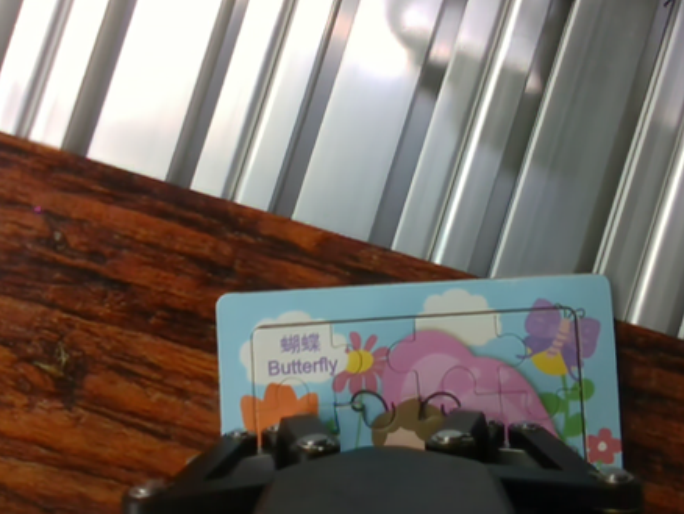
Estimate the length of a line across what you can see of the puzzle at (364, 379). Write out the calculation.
Physical span ≈ 14.6 cm
Edges: (222, 385), (614, 369)
Span in pixels = √((614 - 222)² + (385 - 369)²) = 392 px
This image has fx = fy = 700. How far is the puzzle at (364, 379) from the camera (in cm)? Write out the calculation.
Distance from the camera = focal length × physical span / span in pixels = 700 × 14.6 / 392 = 26.1 cm
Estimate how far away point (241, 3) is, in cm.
27.1
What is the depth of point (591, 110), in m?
0.276
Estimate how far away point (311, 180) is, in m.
0.271
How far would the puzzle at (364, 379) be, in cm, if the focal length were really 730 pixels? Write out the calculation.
Distance from the camera = focal length × physical span / span in pixels = 730 × 14.6 / 392 = 27.2 cm
